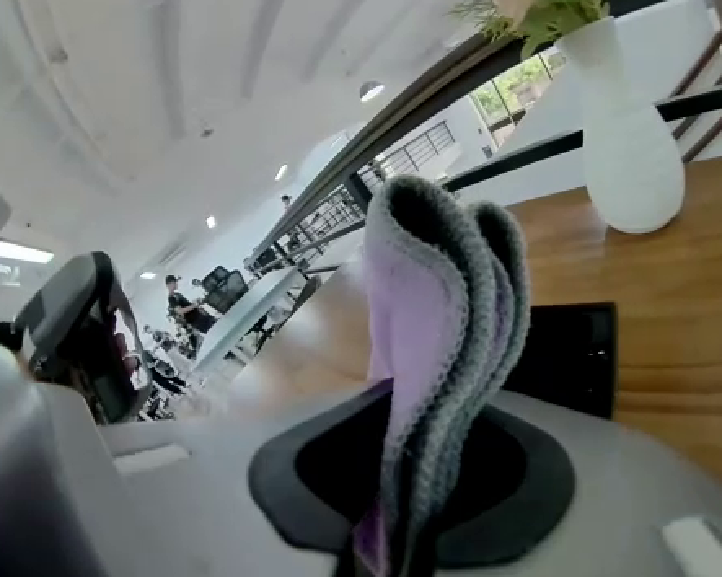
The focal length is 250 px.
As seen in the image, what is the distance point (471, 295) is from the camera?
6.7 centimetres

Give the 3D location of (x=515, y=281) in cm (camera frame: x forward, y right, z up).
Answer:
(7.0, 5.0, 0.2)

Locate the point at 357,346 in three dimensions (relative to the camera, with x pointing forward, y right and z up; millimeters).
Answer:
(424, -7, -98)

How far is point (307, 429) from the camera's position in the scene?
74 mm

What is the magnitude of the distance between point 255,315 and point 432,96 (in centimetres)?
161.1

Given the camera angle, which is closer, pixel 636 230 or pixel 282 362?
pixel 636 230

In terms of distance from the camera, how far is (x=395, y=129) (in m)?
0.541

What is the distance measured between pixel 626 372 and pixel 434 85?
56.9 centimetres

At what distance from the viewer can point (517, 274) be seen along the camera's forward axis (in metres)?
0.069

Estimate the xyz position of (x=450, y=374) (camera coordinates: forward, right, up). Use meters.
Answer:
(0.069, 0.026, -0.026)

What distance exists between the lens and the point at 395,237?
0.238 ft

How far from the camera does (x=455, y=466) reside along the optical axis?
0.069 metres

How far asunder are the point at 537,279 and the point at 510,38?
0.423 m

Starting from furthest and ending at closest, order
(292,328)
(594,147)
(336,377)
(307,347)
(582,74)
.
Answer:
(292,328)
(307,347)
(336,377)
(594,147)
(582,74)

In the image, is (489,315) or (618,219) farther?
(618,219)

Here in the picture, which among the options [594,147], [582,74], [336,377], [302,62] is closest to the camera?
[582,74]

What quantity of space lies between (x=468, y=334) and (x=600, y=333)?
7.5 centimetres

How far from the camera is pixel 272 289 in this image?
1.682 metres

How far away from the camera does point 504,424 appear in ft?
0.209

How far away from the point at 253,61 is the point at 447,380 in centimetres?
528.3

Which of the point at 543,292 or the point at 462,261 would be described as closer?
the point at 462,261

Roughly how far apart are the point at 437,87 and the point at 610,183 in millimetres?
399

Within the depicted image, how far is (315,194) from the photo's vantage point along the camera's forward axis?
1033mm
